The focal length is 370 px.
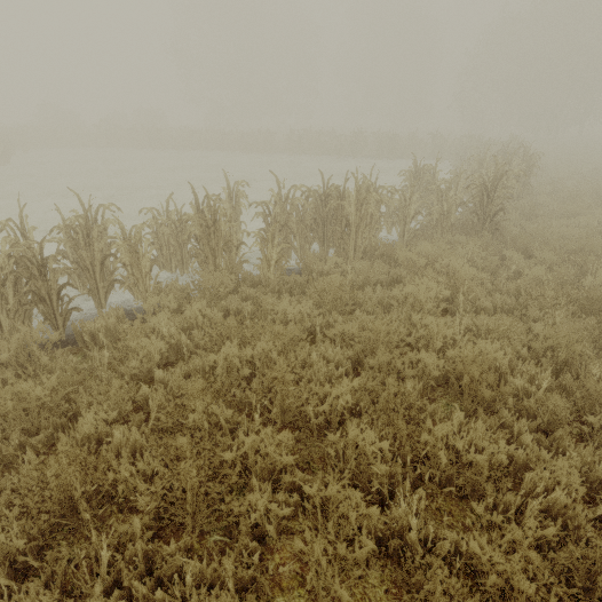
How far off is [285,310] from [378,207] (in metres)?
3.79

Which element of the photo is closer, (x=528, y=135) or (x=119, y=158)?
(x=119, y=158)

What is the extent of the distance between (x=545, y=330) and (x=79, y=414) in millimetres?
5883

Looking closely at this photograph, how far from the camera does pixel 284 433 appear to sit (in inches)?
128

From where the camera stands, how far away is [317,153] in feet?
91.4

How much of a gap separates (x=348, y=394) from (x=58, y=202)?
15861 millimetres

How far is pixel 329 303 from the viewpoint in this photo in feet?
18.8

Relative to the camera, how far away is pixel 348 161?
81.4ft

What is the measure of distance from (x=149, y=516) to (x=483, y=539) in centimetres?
245

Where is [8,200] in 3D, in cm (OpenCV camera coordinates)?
(-1208, -417, 1437)

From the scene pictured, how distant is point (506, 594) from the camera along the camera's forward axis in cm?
262

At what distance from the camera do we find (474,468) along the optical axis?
3.32 m

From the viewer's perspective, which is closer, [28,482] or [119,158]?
[28,482]

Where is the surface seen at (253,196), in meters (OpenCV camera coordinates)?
(-2.20, -4.87, 16.45)

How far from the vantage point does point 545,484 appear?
3206mm

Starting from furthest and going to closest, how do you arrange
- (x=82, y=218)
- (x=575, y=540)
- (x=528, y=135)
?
(x=528, y=135)
(x=82, y=218)
(x=575, y=540)

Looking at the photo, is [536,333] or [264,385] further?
[536,333]

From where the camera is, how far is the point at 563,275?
6.63 metres

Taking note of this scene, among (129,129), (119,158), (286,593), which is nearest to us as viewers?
(286,593)
